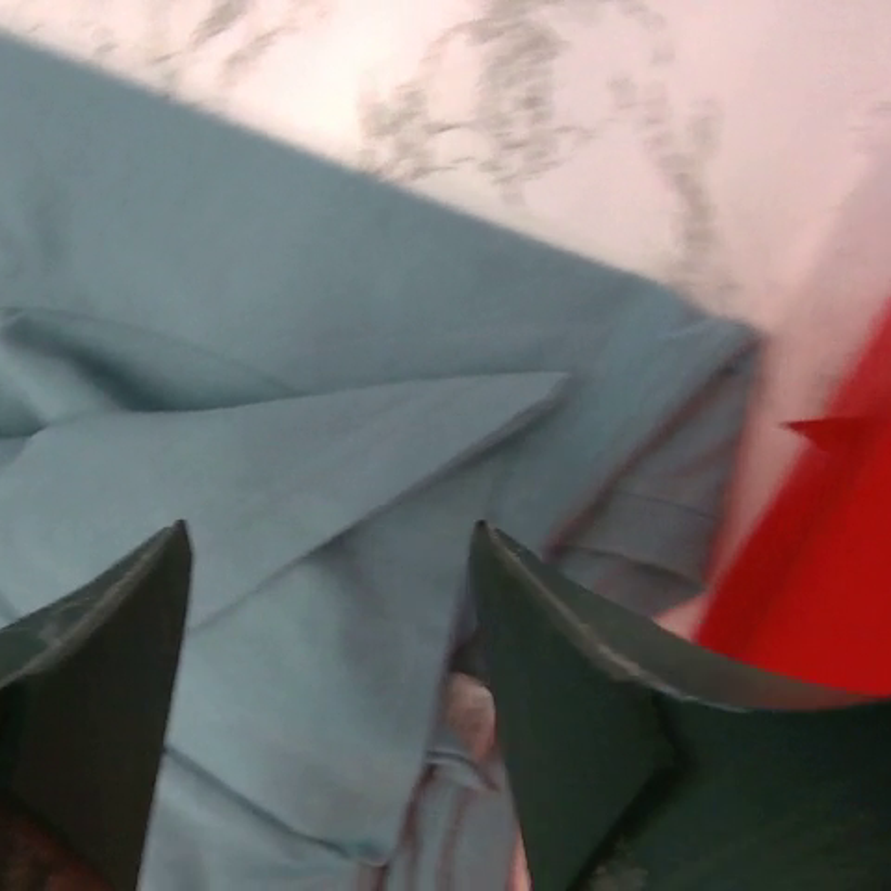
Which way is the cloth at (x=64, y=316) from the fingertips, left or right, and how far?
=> 9.5cm left.
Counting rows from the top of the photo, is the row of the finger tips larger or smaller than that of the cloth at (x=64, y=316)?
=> Larger.
